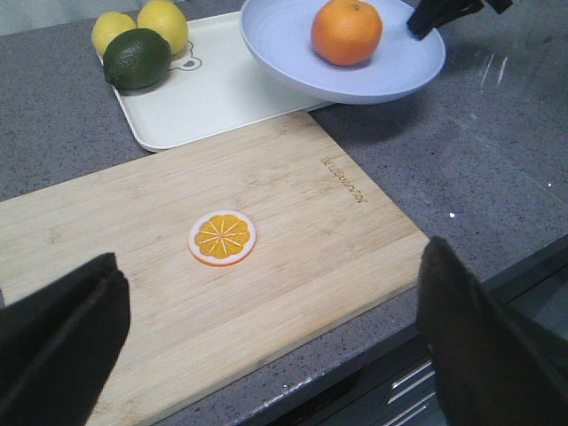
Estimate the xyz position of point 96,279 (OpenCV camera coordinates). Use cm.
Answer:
(-3.8, 1.7, 8.9)

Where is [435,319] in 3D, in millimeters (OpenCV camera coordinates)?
(33, 28, 96)

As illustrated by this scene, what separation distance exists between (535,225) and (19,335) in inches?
16.66

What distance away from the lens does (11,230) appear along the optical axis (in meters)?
0.369

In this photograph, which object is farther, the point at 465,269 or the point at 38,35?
the point at 38,35

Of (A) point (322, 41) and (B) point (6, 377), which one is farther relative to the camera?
(A) point (322, 41)

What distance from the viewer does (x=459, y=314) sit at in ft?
0.285

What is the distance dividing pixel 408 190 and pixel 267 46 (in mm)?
219

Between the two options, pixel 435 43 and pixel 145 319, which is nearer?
pixel 145 319

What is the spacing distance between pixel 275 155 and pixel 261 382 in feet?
0.726

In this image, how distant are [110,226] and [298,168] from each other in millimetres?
181

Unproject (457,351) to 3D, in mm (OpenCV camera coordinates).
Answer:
(34, 31, 87)

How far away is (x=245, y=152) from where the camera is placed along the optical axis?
1.465 feet

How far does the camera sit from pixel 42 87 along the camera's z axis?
21.46 inches

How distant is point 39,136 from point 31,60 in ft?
0.569

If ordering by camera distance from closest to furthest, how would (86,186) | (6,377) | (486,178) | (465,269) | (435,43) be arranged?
(6,377) → (465,269) → (86,186) → (486,178) → (435,43)

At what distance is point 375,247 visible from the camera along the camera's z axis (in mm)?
367

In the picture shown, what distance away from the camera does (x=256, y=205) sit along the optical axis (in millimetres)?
396

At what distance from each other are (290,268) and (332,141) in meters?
0.165

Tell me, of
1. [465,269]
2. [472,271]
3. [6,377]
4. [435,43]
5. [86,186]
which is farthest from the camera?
[435,43]

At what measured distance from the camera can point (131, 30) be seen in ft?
1.692

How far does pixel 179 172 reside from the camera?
423 mm

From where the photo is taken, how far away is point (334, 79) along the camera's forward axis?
18.31 inches
